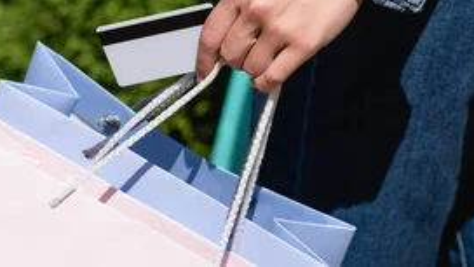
[request] Tell me if the credit card located at (154,44) is nearer to the camera than 0.6 m.
[reply] nope
[request] Is point (422,110) less than 2 m away from where the picture was taken?
[reply] yep
[request] Guess how far point (401,84) is from the lens.
[reply] I'd say 1.44 m.
[request] i need the depth for point (288,178)
[reply] The depth is 1.51 m.
[request] How far off is point (279,63) from whoever took this picture?
[reply] About 1.34 m.
[request] How distant is the credit card located at (154,44) from point (401,84)?
[reply] I get 0.19 m.
